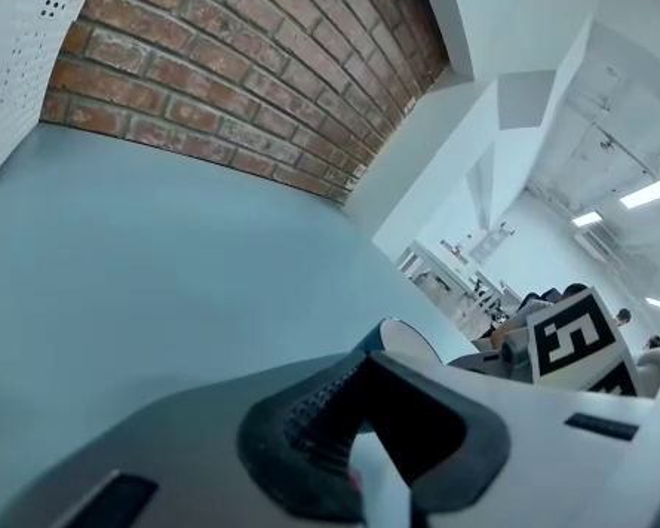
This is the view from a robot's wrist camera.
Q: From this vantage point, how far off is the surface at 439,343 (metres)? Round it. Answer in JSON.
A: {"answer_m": 0.46}
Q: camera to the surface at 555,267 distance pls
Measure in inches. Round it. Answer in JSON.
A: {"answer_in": 146}
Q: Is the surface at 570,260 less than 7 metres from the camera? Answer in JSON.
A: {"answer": true}
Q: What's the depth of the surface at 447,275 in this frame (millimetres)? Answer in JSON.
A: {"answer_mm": 1146}
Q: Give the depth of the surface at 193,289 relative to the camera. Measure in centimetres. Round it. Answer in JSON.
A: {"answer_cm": 24}
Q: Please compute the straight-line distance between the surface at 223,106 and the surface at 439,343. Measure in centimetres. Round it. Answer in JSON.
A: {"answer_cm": 70}
